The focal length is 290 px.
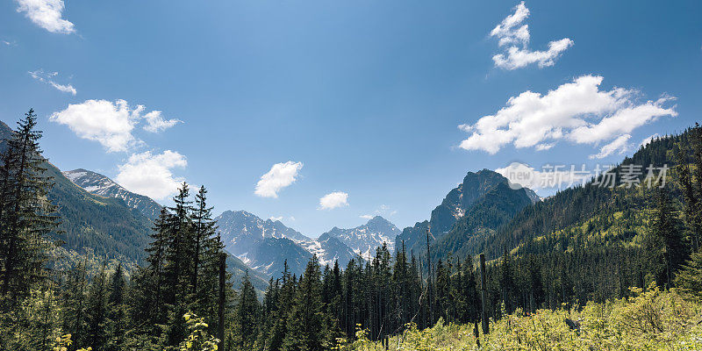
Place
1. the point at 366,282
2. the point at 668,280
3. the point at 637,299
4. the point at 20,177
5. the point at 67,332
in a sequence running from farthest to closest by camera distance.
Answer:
the point at 366,282
the point at 668,280
the point at 67,332
the point at 20,177
the point at 637,299

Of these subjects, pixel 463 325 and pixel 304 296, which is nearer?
pixel 304 296

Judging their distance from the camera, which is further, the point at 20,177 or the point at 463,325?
the point at 463,325

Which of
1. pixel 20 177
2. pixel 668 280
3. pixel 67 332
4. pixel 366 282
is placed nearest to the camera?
pixel 20 177

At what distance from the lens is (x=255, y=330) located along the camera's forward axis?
227 feet

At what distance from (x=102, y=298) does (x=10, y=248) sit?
52.6 feet

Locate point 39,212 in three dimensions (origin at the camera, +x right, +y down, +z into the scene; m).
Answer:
(-25.66, 3.07, 24.12)

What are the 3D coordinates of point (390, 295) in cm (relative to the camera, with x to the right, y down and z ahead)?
(955, 2866, 7019)

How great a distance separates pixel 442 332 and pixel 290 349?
18636mm

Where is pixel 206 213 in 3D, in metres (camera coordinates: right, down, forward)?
(-13.53, 3.58, 27.50)

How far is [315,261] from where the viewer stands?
4697 cm

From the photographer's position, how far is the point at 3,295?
2009 cm

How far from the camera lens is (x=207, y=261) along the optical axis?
1097 inches

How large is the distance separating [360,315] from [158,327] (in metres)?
54.4

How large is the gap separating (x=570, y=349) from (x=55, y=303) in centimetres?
3075

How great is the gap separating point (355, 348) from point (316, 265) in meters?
34.7

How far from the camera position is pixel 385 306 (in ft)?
236

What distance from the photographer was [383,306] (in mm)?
76438

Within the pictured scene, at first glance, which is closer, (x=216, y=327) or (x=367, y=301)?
(x=216, y=327)

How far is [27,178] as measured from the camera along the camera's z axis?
22797 millimetres

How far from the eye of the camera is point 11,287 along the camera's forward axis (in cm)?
2142

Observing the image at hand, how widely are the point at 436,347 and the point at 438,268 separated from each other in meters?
68.6

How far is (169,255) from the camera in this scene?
86.3 ft
